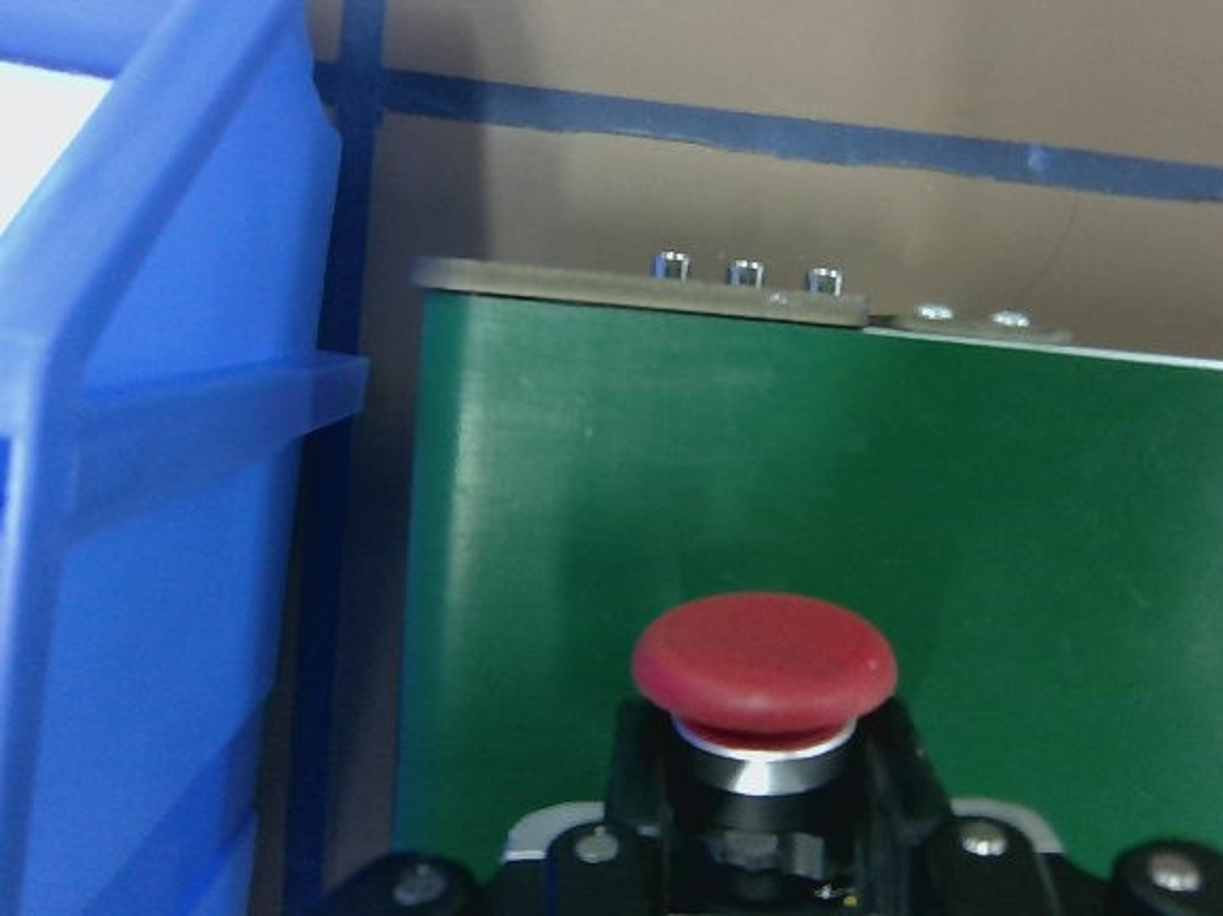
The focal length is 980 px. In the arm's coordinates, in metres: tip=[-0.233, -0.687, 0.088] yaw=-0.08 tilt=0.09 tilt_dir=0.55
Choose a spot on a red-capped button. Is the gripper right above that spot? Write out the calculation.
Red-capped button: at (764, 671)
Where the gripper would land: (758, 763)
Offset right in the image ~ -0.003 m
Offset up in the image ~ 0.025 m
Image right, in the arm's axes = (cos(yaw), sin(yaw)) = (cos(-0.08), sin(-0.08)) = (0.997, -0.080)
Image up, in the arm's axes = (-sin(yaw), cos(yaw)) = (0.080, 0.997)
Move = offset right * image right + offset up * image up = -0.003 * (0.997, -0.080) + 0.025 * (0.080, 0.997) = (-0.001, 0.025) m
Target = tip + move = (-0.233, -0.687) + (-0.001, 0.025) = (-0.234, -0.662) m
Distance to move = sqrt((-0.001)**2 + 0.025**2) = 0.025 m
Lined up (within 0.02 m)? 0.025 >= 0.02, so no
